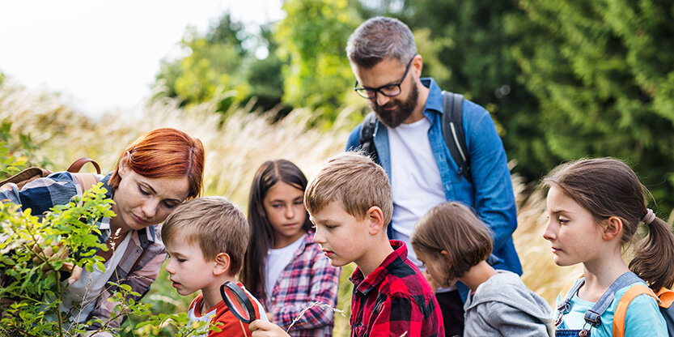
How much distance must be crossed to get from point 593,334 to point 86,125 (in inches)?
258

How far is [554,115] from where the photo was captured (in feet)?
44.2

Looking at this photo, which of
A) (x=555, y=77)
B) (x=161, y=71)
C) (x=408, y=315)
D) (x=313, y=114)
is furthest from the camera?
(x=161, y=71)

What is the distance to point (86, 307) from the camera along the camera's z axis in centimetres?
236

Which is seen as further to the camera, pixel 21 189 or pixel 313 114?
pixel 313 114

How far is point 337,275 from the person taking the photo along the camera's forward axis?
10.5 ft

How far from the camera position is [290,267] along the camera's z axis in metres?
3.29

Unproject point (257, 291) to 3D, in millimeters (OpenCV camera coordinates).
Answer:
(-477, 738, 3316)

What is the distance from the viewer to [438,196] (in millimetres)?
3186

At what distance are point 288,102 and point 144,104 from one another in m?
7.58

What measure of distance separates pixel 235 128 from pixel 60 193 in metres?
4.65

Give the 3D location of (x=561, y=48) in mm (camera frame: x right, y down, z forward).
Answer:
(5127, -2738, 12555)

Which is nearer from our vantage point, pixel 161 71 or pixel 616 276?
pixel 616 276

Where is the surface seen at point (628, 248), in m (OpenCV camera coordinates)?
(1.30, 0.36, 2.46)

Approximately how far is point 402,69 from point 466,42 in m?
15.0

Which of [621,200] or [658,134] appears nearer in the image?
[621,200]

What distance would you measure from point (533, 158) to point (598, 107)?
384 cm

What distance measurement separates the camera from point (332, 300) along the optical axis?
3123 millimetres

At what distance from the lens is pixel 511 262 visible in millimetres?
3162

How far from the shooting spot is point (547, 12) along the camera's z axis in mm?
13820

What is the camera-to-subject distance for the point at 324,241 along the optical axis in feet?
6.97

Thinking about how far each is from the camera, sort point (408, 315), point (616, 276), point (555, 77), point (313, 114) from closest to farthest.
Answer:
point (408, 315), point (616, 276), point (313, 114), point (555, 77)

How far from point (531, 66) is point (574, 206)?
12881 mm
